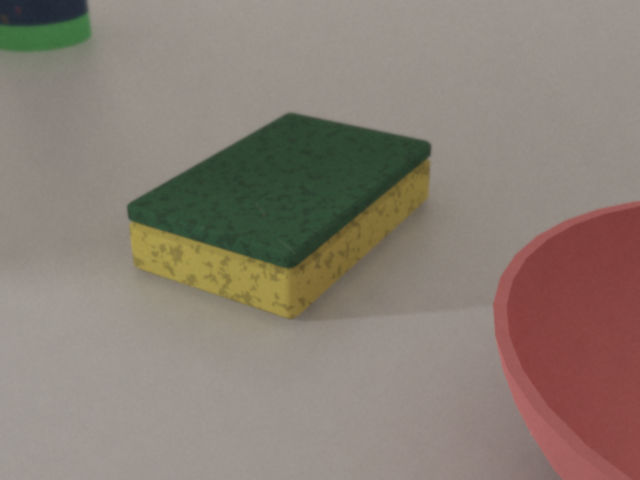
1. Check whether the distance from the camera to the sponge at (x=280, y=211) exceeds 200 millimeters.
yes
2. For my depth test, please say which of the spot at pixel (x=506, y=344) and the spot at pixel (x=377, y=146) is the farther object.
The spot at pixel (x=377, y=146) is the more distant one.
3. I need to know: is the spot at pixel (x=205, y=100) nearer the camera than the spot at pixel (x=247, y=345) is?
no
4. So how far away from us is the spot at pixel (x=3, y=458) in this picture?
Looks like 218 millimeters.
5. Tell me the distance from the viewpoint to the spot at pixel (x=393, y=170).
Maybe 309 millimeters.
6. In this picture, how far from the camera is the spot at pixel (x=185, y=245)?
It's about 279 millimeters away.
